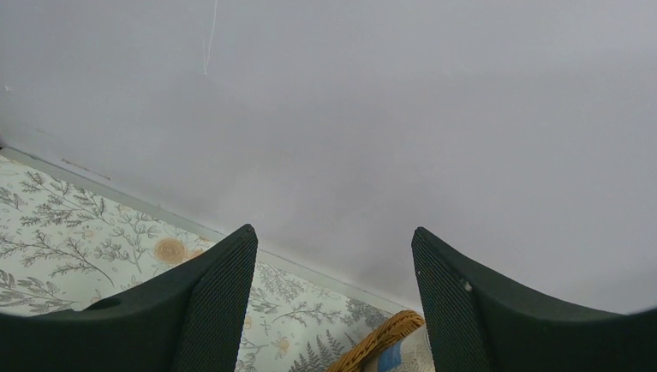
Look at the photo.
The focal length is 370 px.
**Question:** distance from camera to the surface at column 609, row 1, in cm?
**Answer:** 30.4 cm

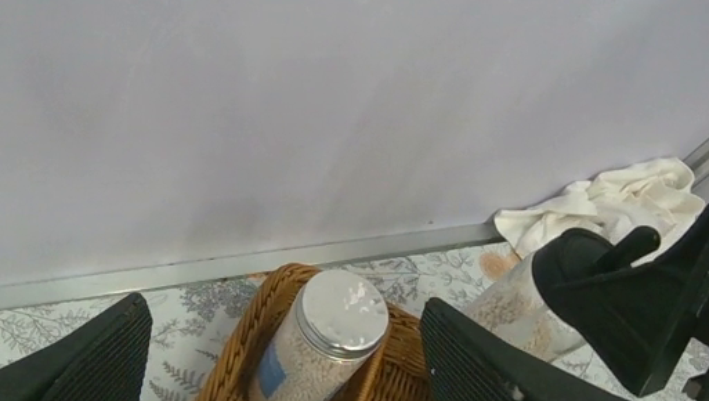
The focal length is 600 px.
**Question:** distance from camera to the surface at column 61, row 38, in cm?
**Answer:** 31.0 cm

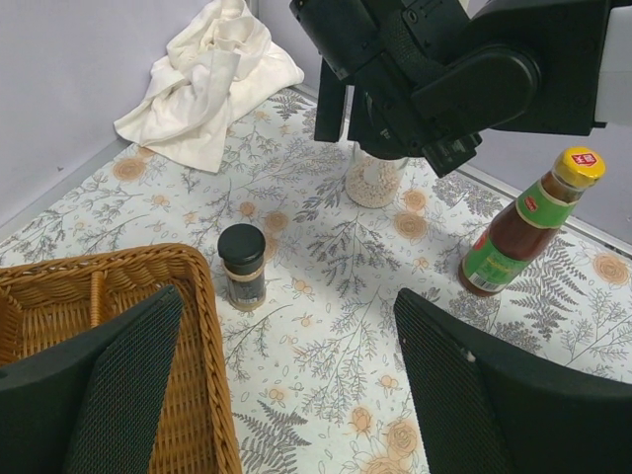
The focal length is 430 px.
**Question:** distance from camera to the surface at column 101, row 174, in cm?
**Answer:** 51.8 cm

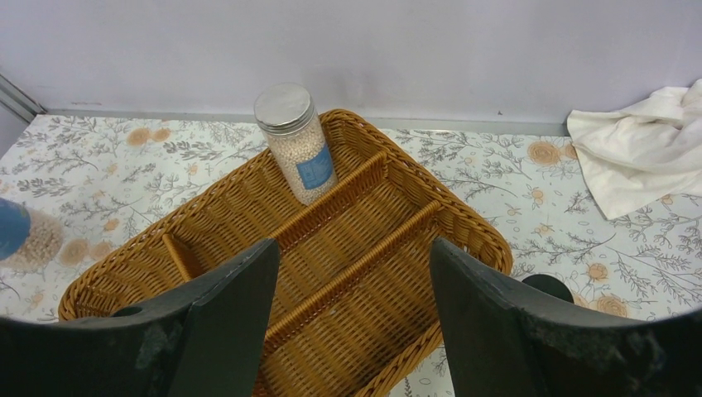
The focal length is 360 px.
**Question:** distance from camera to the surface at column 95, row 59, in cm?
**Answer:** 53.9 cm

